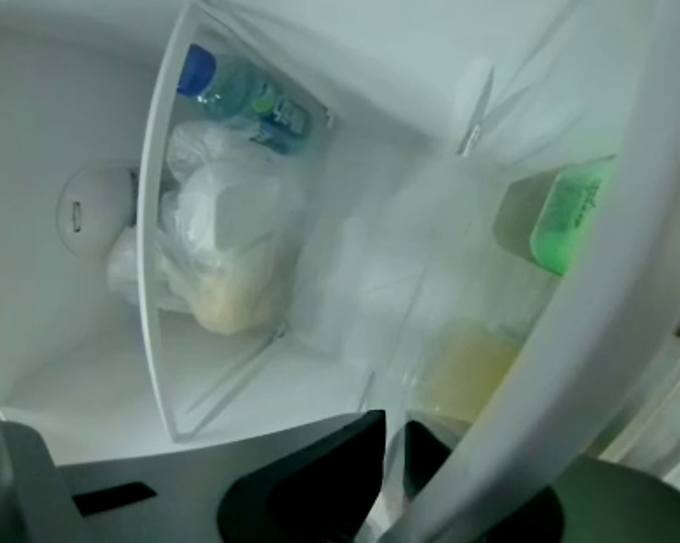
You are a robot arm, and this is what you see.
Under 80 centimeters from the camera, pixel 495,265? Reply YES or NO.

YES

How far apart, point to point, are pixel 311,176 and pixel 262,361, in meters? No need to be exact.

About 0.31 meters, straight-line.

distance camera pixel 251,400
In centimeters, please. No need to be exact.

Somewhere near 36 centimeters.

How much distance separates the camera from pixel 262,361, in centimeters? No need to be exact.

The camera is 43 centimeters from pixel 262,361.

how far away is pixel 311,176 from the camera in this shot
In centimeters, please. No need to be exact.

Approximately 40 centimeters.

